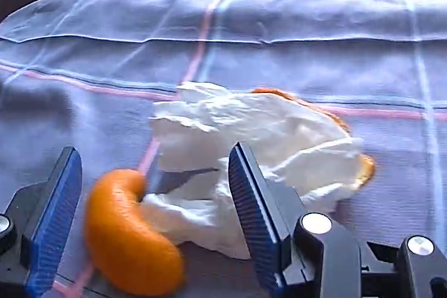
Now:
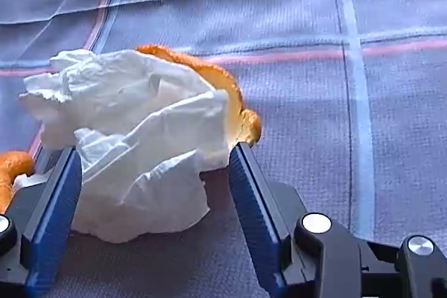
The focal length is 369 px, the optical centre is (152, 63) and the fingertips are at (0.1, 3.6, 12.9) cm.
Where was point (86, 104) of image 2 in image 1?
[230, 136]
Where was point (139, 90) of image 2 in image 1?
[279, 130]
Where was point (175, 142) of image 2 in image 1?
[313, 176]
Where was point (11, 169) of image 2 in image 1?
[132, 187]
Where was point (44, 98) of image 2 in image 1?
[182, 125]
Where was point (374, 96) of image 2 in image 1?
[444, 151]
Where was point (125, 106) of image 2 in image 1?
[267, 142]
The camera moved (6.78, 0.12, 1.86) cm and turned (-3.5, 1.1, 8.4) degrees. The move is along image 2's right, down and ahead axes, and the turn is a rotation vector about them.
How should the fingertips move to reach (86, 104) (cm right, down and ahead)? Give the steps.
Match in image 1: (230, 136)
Lens distortion: small
Without the rotation = (230, 136) rotated by (3.5, -1.1, -8.4) degrees = (230, 101)
Parallax in x = 230 - 86 = 144 px
Pixels from centre = 230 - 152 = 78 px
Depth = (focal length * move right - pixels from centre * move ahead) / parallax = (369 * 6.78 - 78 * 1.86) / 144 = (2501.82 - 145.08) / 144 = 2356.74 / 144 = 16.4 cm
Right of the camera = (x - centre x) * depth / focal length = (86 - 152) * 16.4 / 369 = -2.9 cm
Down from the camera = (y - centre y) * depth / focal length = (104 - 63) * 16.4 / 369 = 1.8 cm
Offset = (right, down, depth) - fingertips = (-2.9, 1.8, 16.4) - (0.1, 3.6, 12.9) = (-3.0, -1.8, 3.5) cm
Would the fingertips close on that exact spot? no
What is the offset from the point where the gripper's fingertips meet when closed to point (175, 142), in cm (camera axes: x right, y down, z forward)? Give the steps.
Match in image 1: (313, 176)
Lens distortion: too large to triangulate
Depth by eye ≈ 12.8 cm
Right of the camera = (x - centre x) * depth / focal length = (175 - 152) * 12.8 / 369 = 0.8 cm
Down from the camera = (y - centre y) * depth / focal length = (142 - 63) * 12.8 / 369 = 2.7 cm
Offset = (right, down, depth) - fingertips = (0.8, 2.7, 12.8) - (0.1, 3.6, 12.9) = (0.7, -0.9, -0.1) cm
Would the fingertips close on that exact spot? yes
